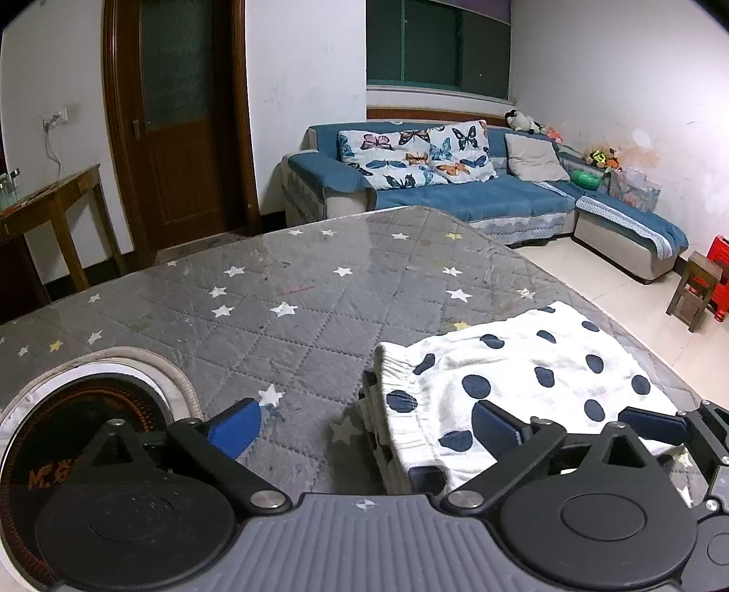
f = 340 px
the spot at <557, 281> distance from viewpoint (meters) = 0.4
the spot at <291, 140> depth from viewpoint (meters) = 1.9
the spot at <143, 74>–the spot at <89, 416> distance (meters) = 2.3
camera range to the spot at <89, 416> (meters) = 0.2
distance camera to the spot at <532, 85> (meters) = 2.6
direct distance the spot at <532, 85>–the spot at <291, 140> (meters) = 2.7
